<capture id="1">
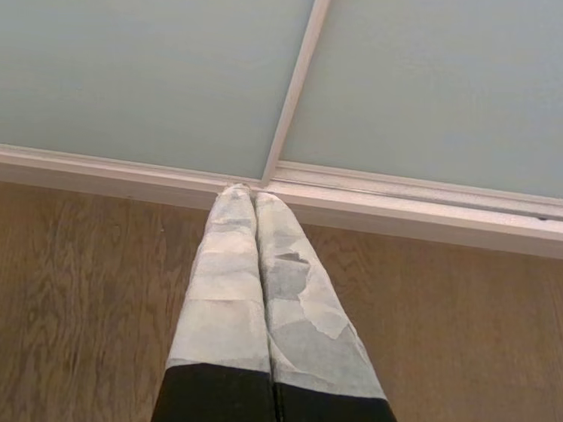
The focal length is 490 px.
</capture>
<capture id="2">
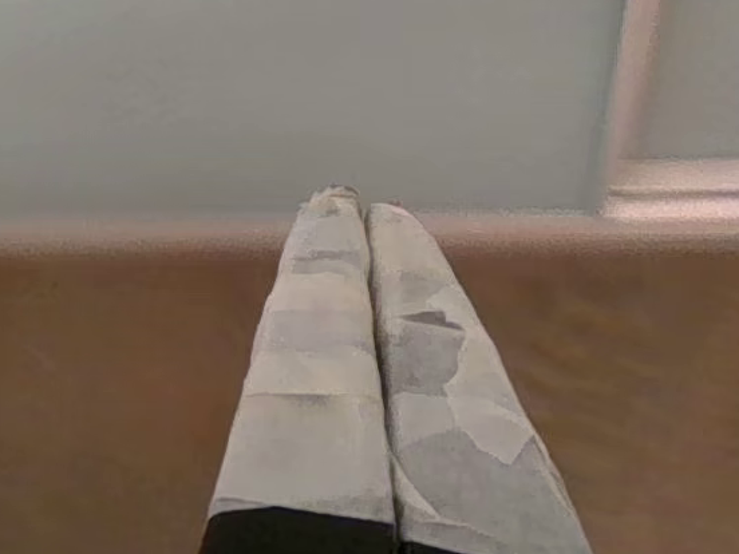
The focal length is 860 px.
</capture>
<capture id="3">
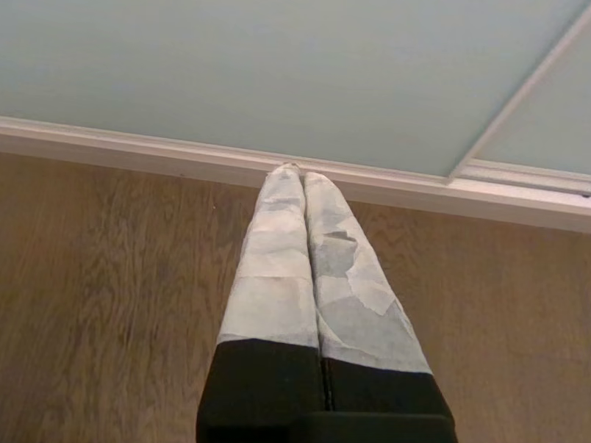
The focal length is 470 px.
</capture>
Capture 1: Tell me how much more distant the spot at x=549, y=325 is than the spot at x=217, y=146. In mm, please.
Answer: 178 mm
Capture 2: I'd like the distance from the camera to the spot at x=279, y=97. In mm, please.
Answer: 486 mm
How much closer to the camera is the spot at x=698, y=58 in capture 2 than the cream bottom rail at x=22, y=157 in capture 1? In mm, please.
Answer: 287 mm
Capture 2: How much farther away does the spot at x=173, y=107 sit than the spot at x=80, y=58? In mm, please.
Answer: 71 mm
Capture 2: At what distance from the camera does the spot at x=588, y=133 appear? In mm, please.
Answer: 540 mm
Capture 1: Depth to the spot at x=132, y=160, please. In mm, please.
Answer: 742 mm
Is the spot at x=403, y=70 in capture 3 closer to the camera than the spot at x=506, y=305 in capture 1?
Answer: yep
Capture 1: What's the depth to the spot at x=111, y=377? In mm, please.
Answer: 662 mm
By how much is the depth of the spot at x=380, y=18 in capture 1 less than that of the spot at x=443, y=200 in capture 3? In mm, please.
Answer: 314 mm
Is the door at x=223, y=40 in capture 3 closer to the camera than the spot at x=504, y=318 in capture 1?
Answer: yep
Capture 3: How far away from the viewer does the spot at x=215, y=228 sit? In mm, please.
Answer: 784 mm
